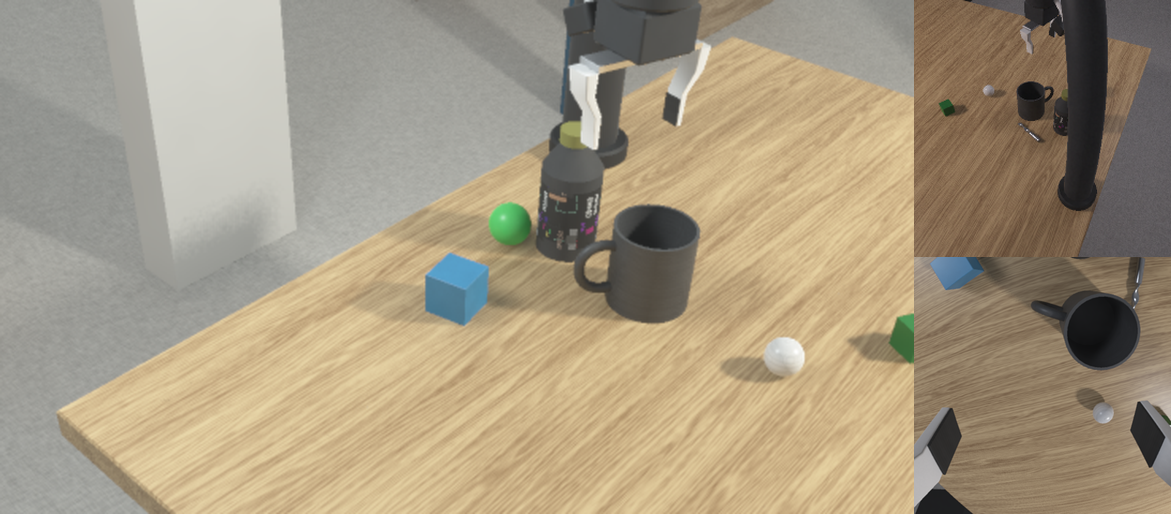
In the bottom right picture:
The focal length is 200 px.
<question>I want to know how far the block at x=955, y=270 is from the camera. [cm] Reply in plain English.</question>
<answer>The block at x=955, y=270 has a depth from the camera of 18.1 cm.</answer>
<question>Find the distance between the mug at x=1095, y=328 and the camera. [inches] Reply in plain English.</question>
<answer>Along the camera's viewing axis, the mug at x=1095, y=328 is 9.8 in out.</answer>
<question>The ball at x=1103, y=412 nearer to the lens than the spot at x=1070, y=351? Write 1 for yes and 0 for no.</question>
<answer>0</answer>
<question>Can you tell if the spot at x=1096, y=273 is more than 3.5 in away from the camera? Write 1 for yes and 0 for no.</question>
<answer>1</answer>
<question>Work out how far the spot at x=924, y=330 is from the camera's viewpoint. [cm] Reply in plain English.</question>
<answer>Seen from the camera, the spot at x=924, y=330 lies at a depth of 25.6 cm.</answer>
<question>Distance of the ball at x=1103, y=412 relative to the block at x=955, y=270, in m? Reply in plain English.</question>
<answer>Going straight from the block at x=955, y=270 to the ball at x=1103, y=412 covers 0.273 m.</answer>
